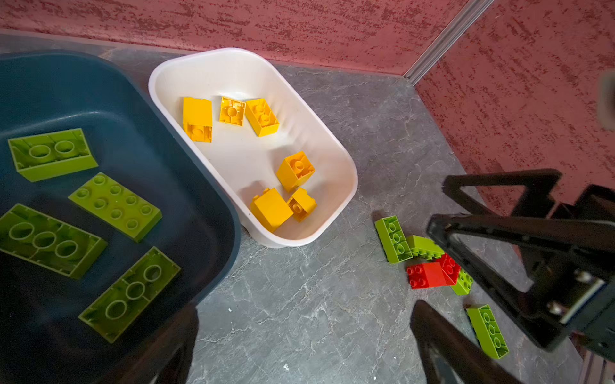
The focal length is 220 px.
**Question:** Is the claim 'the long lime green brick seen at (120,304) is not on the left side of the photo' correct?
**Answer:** no

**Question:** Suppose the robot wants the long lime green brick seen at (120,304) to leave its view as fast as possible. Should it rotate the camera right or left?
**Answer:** right

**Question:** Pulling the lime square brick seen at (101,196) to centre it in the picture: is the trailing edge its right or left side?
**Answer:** left

